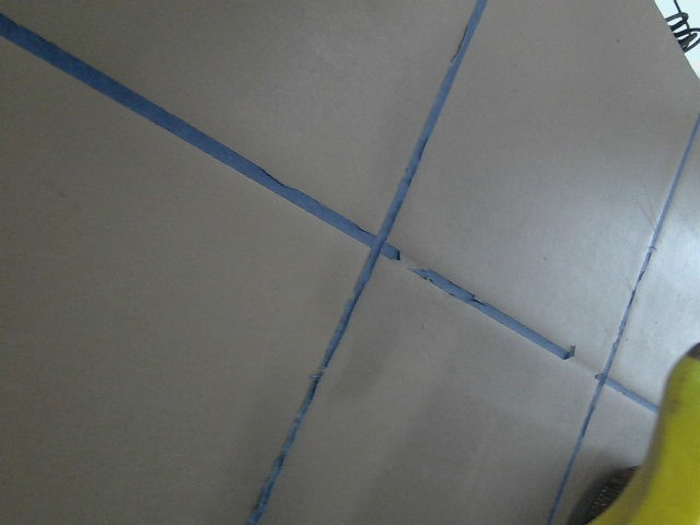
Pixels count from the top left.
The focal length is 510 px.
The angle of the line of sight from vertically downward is 35°.
